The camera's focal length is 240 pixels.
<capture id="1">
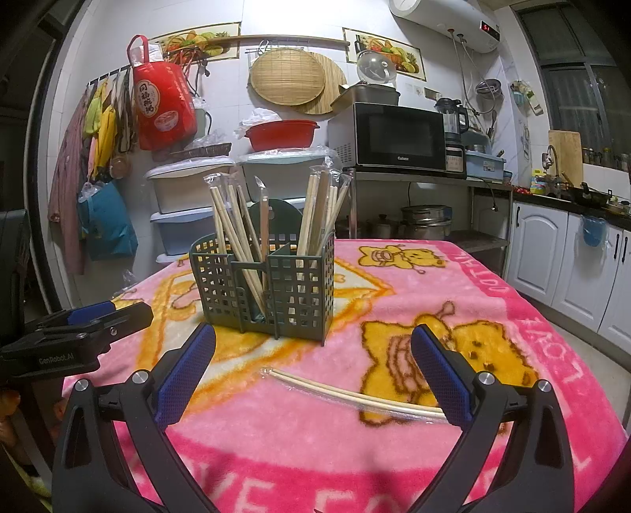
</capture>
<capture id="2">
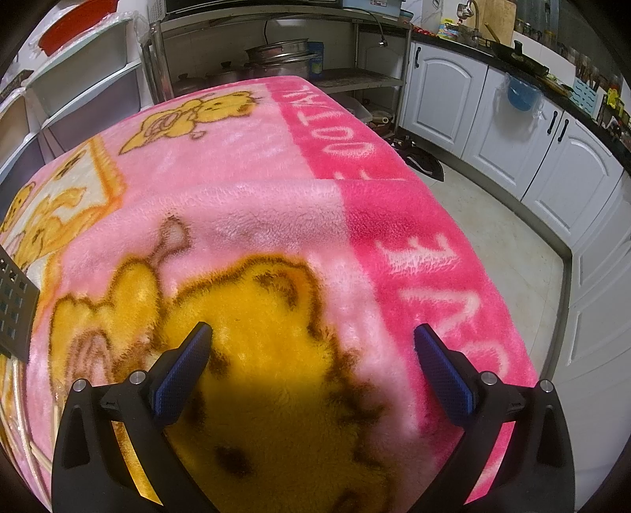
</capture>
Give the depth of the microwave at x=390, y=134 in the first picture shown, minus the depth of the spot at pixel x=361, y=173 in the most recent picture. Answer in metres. 0.649 m
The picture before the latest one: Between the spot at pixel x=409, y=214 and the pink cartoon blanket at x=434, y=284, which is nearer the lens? the pink cartoon blanket at x=434, y=284
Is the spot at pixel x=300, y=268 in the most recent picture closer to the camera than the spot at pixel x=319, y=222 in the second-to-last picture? yes
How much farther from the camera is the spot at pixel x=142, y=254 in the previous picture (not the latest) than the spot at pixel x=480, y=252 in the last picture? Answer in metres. 0.186 m
